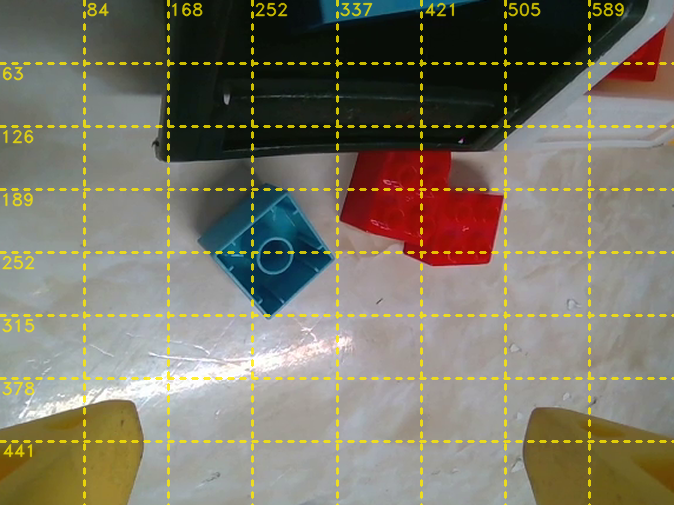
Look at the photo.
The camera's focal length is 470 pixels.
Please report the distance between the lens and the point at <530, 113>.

15.9 centimetres

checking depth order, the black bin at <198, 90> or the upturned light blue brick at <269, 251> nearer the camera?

the black bin

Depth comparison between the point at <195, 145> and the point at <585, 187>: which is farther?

the point at <585, 187>

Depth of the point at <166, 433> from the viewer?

17.4 centimetres

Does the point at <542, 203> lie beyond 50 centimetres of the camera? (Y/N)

N

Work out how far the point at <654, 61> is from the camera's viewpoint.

21.2 centimetres

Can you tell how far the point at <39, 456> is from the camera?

6.7 centimetres

